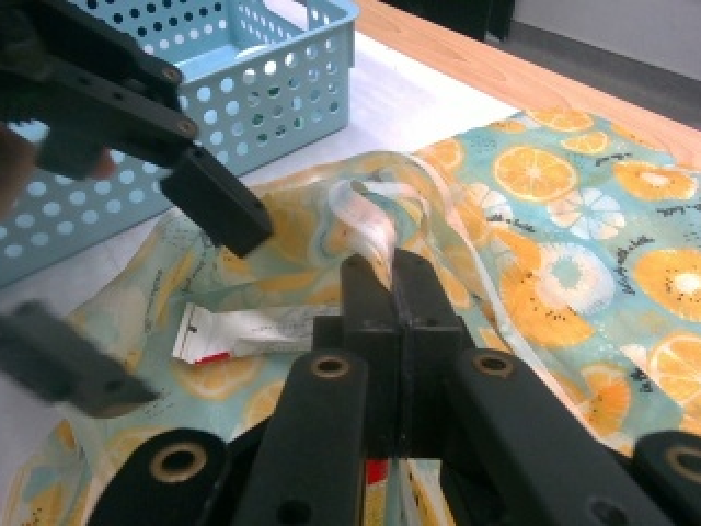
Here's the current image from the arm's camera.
What's the z-distance of the point at (699, 23) from the camera? Reply in plain English.
=> The depth is 132.7 centimeters.
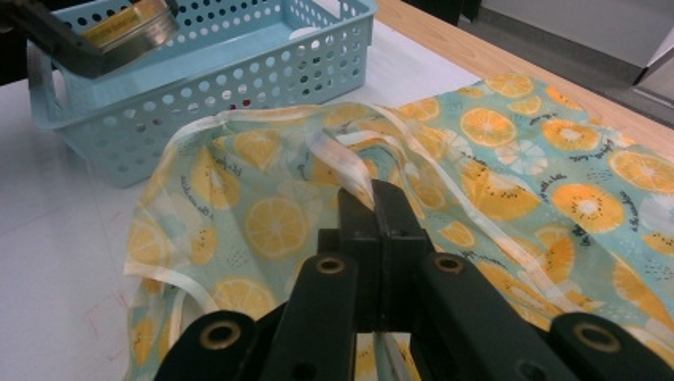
What's the z-distance of the point at (234, 319) from the camera? Reply in plain English.
=> The depth is 6.1 centimeters.
